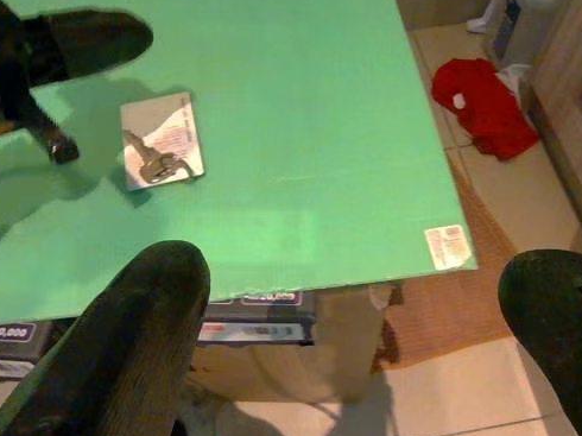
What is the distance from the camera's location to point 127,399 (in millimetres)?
64

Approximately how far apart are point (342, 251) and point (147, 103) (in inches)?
7.23

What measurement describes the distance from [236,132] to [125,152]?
77 mm

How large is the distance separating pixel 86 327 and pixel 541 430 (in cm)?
86.3

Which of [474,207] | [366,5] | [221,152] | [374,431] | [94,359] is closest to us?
[94,359]

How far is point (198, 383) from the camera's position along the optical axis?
675 mm

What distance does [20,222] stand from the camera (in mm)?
316

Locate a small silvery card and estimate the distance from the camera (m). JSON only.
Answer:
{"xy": [164, 137], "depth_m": 0.343}

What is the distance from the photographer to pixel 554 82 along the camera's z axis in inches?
33.85

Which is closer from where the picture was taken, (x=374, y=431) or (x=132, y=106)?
(x=132, y=106)

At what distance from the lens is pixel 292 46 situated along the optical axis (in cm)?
38.9

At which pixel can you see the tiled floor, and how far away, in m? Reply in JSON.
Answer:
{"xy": [443, 433], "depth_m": 0.753}

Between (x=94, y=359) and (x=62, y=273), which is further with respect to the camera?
(x=62, y=273)

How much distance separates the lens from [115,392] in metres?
0.062

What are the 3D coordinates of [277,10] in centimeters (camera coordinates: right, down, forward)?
(-1.1, -17.6, 41.6)

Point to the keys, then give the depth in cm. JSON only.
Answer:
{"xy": [156, 160], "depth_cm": 33.1}

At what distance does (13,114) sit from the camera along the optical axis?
10.22 inches

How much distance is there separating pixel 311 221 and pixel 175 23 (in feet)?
0.740

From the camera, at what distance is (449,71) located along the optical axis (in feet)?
3.384

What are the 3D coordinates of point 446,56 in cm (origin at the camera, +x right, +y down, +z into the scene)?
(35.5, -36.9, 108.7)
